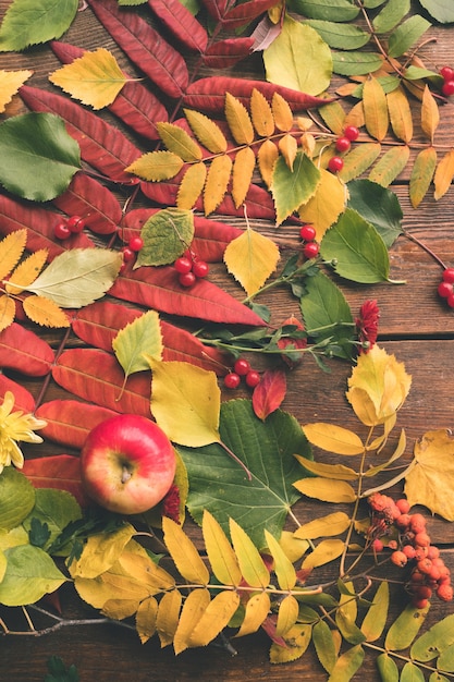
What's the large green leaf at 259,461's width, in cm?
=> around 10cm
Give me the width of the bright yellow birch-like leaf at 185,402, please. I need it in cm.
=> around 5cm
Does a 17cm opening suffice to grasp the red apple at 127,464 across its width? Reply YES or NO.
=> YES
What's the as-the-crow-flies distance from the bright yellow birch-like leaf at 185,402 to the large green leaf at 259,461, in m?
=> around 0.07m
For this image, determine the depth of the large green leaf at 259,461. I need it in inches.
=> around 31in
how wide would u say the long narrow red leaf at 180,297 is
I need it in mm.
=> around 34mm
